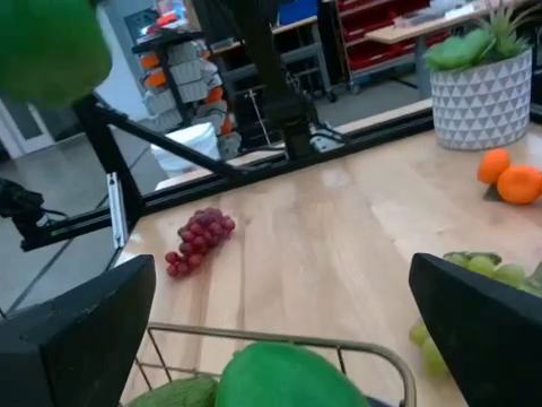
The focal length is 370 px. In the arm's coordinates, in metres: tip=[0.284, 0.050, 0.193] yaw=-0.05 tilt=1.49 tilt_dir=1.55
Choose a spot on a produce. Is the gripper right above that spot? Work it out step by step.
Produce: pixel (279, 374)
Spot straight below the gripper: below the image
Error right in the image ≈ -0.020 m
Error up in the image ≈ 0.022 m
Image right, in the arm's axes = (cos(yaw), sin(yaw)) = (cos(-0.05), sin(-0.05)) = (0.999, -0.050)
Image up, in the arm's axes = (-sin(yaw), cos(yaw)) = (0.050, 0.999)
Move = error right × image right + error up × image up = -0.020 × (0.999, -0.050) + 0.022 × (0.050, 0.999) = (-0.019, 0.023) m
Target = tip + move = (0.284, 0.050) + (-0.019, 0.023) = (0.265, 0.073) m
Distance to move = √((-0.019)² + 0.023²) = 0.030 m
Lined up (within 0.02 m)? 0.030 ≥ 0.02, so no
